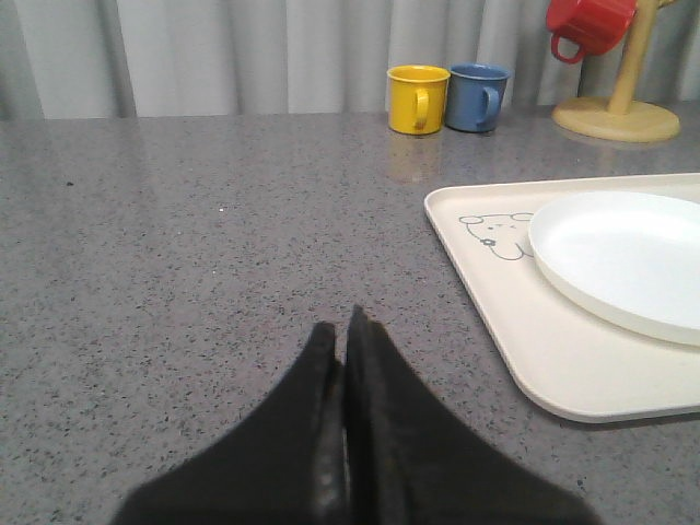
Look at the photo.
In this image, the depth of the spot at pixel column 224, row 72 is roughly 70.9 cm.
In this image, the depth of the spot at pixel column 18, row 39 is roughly 67.2 cm.
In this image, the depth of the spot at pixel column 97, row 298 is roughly 37.5 cm.
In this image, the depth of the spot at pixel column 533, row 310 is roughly 36.3 cm.
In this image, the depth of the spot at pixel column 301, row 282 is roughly 39.1 cm.
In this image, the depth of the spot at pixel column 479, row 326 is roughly 35.0 cm.
